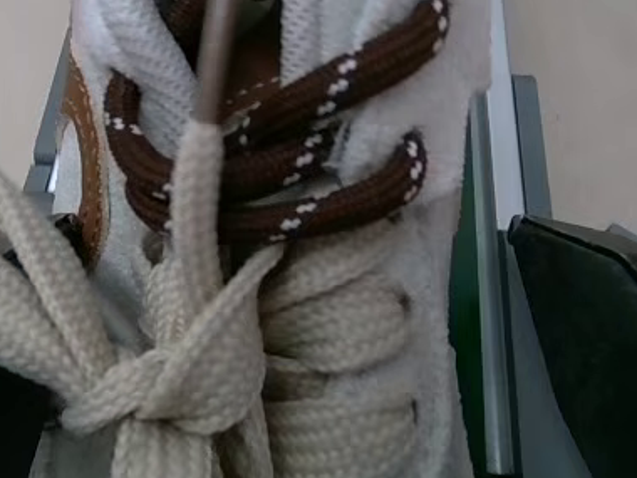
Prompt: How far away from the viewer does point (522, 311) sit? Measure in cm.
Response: It's roughly 11 cm from the lens.

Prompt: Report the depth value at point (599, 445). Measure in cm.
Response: Roughly 8 cm from the viewpoint.

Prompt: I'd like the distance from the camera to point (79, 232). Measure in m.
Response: About 0.07 m from the camera.

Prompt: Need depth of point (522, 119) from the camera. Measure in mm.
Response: 136 mm, roughly.

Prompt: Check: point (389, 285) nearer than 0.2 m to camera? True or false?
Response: true

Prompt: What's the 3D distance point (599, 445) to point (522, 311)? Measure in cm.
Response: Close to 3 cm.

